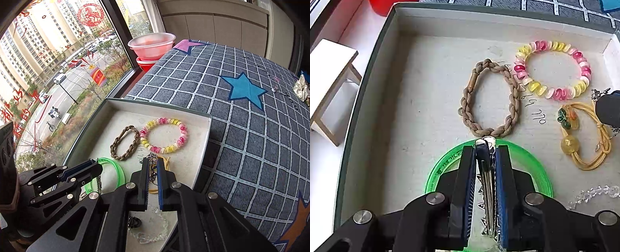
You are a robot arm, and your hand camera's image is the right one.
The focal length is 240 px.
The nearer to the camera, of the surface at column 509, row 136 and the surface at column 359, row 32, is the surface at column 509, row 136.
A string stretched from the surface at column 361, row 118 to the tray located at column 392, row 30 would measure 0.081 m.
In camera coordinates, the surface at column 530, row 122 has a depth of 0.167 m.
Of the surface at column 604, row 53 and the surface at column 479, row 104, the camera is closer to the surface at column 479, row 104.
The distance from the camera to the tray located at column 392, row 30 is 0.173 m.
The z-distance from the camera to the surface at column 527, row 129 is 0.165 m.
